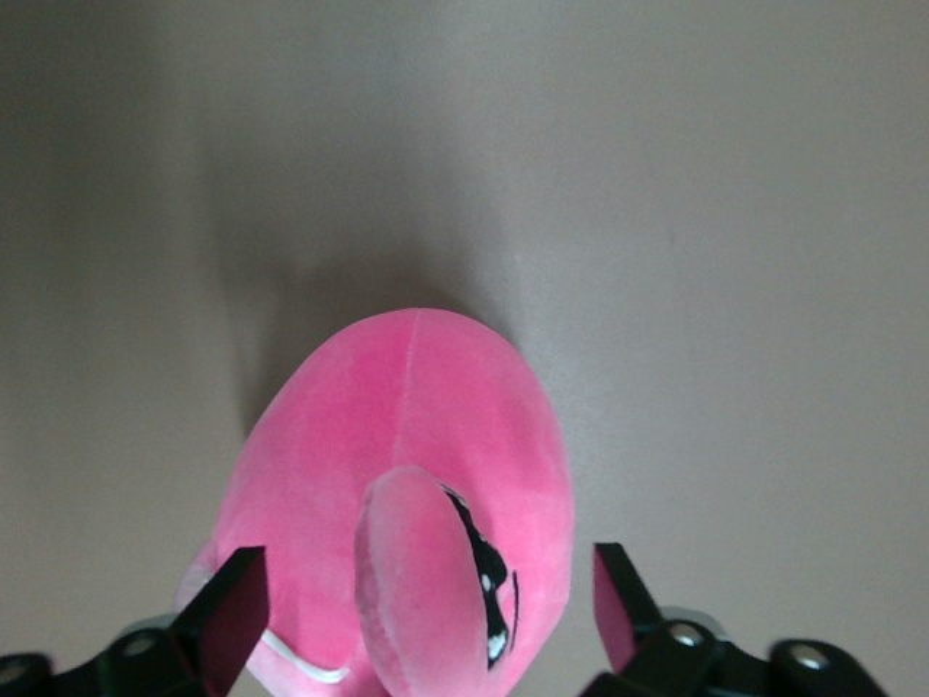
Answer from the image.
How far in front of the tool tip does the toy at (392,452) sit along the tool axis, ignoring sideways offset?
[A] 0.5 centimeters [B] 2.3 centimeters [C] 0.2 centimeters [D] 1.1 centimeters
[B] 2.3 centimeters
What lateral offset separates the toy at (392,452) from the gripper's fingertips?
1.4 centimeters to the left
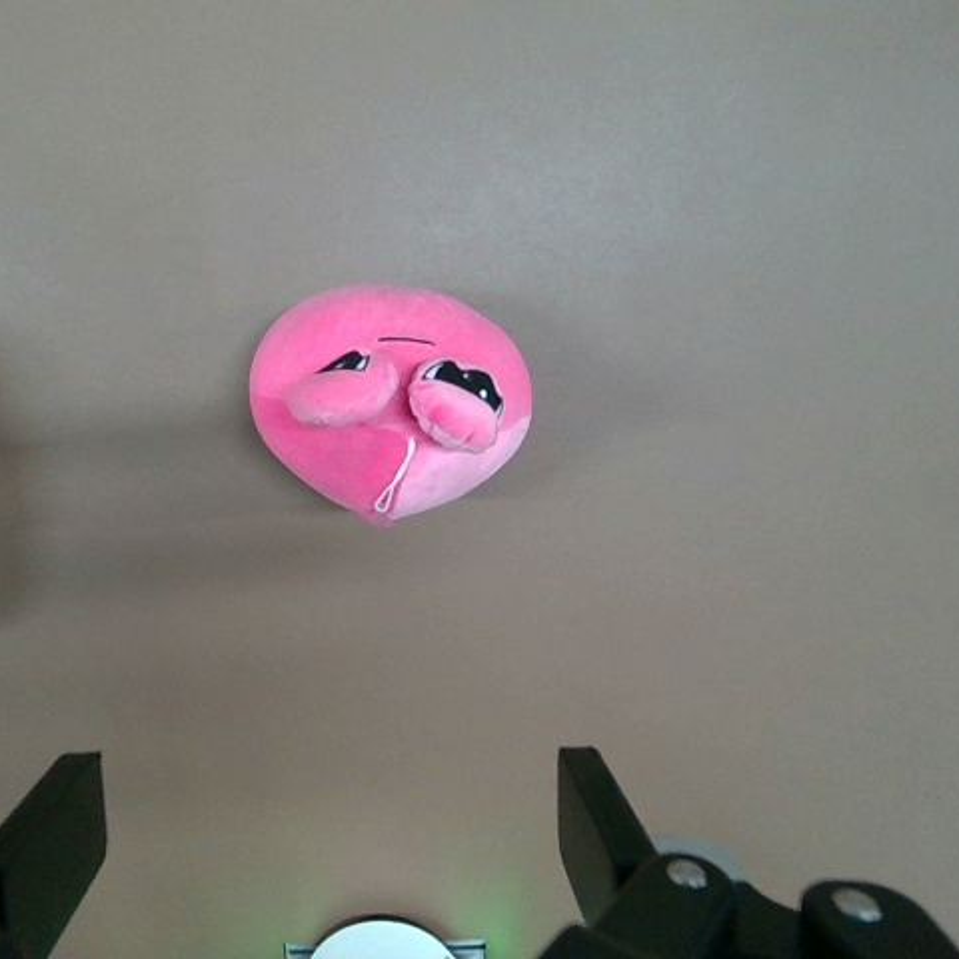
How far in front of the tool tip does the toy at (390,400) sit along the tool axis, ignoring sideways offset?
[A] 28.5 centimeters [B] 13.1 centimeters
[A] 28.5 centimeters
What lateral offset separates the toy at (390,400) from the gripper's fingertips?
1.8 centimeters to the right
